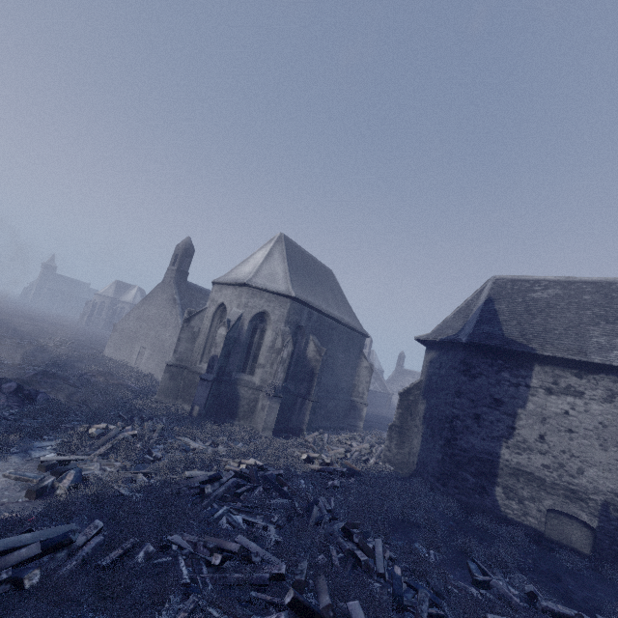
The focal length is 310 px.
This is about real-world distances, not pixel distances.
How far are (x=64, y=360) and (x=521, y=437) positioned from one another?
1131 inches

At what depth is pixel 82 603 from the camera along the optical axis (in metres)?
4.50

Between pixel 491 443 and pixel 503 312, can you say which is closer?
pixel 491 443

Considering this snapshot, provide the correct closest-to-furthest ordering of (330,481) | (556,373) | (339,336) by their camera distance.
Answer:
(330,481), (556,373), (339,336)

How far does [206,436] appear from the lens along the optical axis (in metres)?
13.7

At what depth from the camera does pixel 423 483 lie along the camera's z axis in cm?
1449

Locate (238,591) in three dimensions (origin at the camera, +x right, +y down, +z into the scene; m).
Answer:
(-1.19, 4.73, 5.18)

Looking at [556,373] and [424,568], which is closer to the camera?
[424,568]

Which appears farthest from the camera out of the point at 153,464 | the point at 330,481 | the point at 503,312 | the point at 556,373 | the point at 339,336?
the point at 339,336

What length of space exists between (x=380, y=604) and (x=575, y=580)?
27.2 ft

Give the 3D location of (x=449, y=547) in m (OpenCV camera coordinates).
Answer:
(4.06, 6.91, 8.93)

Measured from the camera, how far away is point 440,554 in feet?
28.5

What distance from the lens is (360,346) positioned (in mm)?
24688

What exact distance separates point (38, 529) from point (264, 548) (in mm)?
4197

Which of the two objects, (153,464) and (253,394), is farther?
(253,394)

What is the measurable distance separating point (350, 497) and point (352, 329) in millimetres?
13706

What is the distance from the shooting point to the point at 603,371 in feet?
38.1

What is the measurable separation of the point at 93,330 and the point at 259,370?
59.6 metres

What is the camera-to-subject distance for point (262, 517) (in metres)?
7.99

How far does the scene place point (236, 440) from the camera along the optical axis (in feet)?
45.0

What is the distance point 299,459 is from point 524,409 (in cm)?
943

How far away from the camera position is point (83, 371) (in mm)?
20047

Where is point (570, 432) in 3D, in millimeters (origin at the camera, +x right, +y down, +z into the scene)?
(9853, 4644, 11656)
